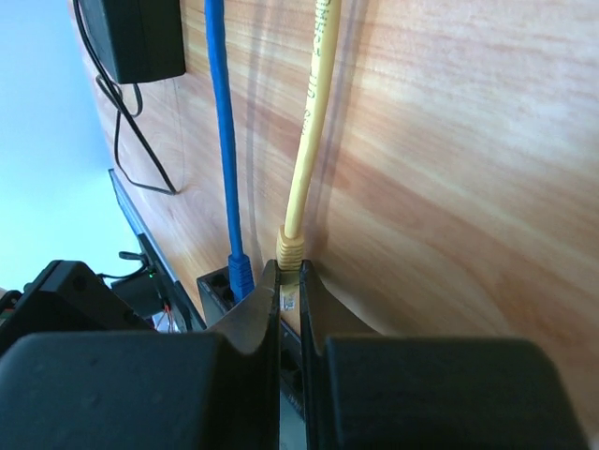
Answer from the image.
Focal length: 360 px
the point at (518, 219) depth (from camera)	0.07 metres
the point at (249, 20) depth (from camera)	0.13 metres
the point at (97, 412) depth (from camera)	0.03 metres
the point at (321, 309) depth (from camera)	0.10 metres
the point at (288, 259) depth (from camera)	0.14 metres
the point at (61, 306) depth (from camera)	0.18 metres
